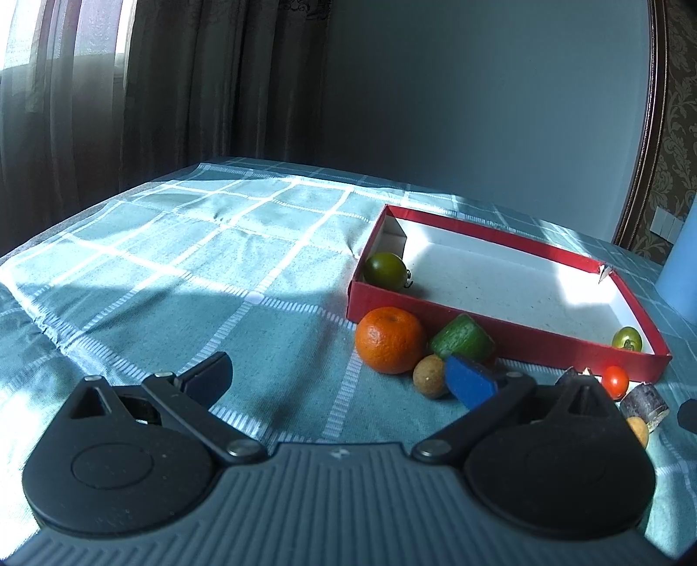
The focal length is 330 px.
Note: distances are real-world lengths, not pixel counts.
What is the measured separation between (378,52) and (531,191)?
2.531ft

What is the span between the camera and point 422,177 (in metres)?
1.166

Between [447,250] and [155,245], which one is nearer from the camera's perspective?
[155,245]

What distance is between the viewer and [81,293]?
204 mm

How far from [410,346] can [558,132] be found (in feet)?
3.629

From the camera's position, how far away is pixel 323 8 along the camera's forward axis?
993mm

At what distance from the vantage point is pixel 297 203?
0.428m

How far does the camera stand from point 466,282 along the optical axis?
0.301m

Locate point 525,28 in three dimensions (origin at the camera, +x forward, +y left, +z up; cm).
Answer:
(73.8, -64.5, 86.1)

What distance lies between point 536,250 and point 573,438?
35.5cm

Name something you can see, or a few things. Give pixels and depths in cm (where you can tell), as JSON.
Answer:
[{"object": "dark green tomato", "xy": [384, 271], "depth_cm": 25.1}, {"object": "small brown round fruit", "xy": [429, 370], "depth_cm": 17.2}, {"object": "teal checked cloth", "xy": [209, 278], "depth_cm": 25.4}, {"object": "orange", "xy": [390, 339], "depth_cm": 18.0}, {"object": "shallow red tray", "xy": [492, 332]}, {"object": "lighter green tomato", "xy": [627, 338]}]

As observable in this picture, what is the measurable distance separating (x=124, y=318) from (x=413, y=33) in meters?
1.265

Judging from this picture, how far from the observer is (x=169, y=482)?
45mm

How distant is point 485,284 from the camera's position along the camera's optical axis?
0.989ft

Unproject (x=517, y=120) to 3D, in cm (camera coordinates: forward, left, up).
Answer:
(90.6, -61.2, 53.8)

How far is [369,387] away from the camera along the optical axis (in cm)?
18.3

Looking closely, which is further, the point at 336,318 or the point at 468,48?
the point at 468,48
